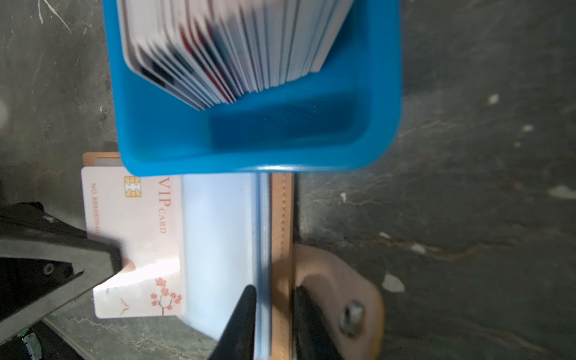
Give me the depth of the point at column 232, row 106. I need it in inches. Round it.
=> 4
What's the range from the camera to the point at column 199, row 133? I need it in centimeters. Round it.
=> 10
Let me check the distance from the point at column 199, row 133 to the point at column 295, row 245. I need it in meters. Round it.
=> 0.07
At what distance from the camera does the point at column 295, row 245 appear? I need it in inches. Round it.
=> 4
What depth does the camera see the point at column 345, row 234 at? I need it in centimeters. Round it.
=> 9
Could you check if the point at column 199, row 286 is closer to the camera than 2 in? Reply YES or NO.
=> NO
